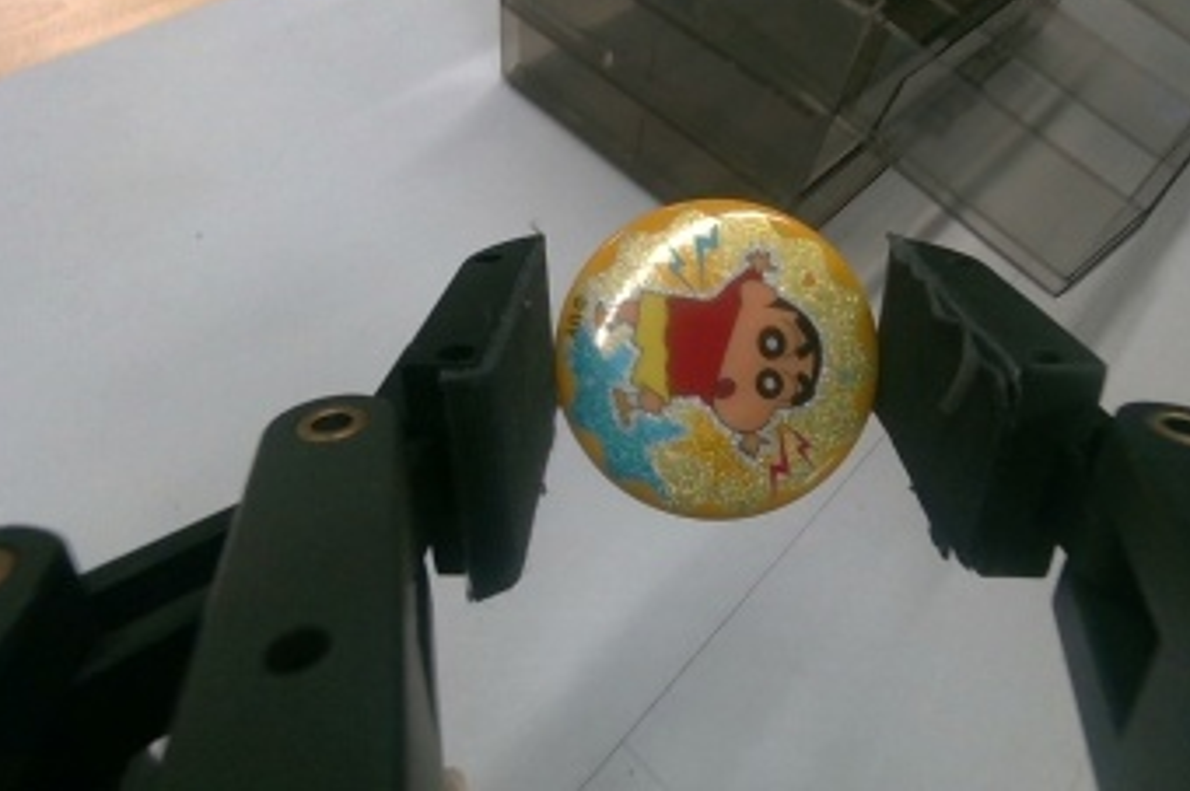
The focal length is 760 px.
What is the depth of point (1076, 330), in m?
0.278
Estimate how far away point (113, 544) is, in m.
0.187
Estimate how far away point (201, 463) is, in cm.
20.1
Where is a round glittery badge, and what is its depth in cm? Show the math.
Location: (719, 362)
Opposite edges: (605, 248), (828, 471)
Span in pixels = sqrt((828 - 605)^2 + (471 - 248)^2) = 315 px
Actual span: about 3.9 cm
Distance = focal length * actual span / span in pixels = 760 * 3.9 / 315 = 9.4 cm
